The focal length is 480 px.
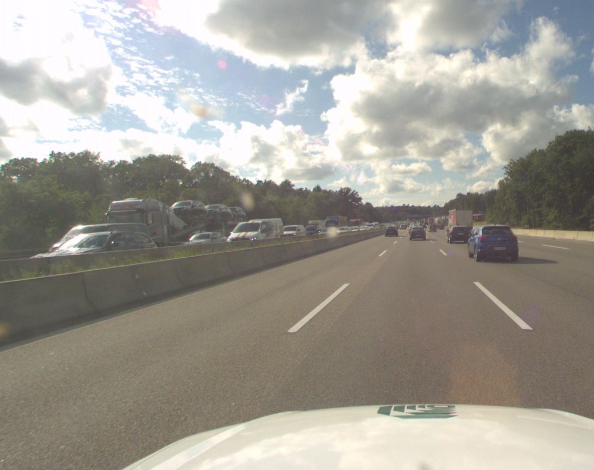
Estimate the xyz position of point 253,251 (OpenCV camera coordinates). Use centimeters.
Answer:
(-146, 63, 1946)

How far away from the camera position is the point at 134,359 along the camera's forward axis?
646cm

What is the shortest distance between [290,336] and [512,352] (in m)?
3.08

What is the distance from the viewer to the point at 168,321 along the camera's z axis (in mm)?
8848

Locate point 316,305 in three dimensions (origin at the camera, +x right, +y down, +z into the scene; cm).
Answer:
(48, 138, 969)

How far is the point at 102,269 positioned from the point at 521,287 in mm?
9187

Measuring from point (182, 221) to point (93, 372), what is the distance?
32.0m

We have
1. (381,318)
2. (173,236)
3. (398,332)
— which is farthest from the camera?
(173,236)

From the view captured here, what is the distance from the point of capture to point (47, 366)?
630 cm

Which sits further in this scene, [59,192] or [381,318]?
[59,192]

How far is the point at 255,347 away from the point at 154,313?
13.1ft

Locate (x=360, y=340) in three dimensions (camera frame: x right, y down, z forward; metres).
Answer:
(0.89, 1.40, 6.40)

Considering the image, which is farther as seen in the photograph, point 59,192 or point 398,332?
point 59,192

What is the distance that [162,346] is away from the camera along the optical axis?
23.0 ft

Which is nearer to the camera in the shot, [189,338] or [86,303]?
[189,338]

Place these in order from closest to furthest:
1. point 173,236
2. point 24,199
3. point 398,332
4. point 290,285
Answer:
point 398,332
point 290,285
point 173,236
point 24,199

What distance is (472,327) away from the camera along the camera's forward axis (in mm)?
6756

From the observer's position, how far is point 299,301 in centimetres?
1017

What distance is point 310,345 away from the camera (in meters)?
6.36

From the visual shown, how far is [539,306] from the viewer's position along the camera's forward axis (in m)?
7.93

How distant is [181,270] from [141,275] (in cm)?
182

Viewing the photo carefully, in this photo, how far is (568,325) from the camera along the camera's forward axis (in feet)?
21.0

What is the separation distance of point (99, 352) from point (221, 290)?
612 cm
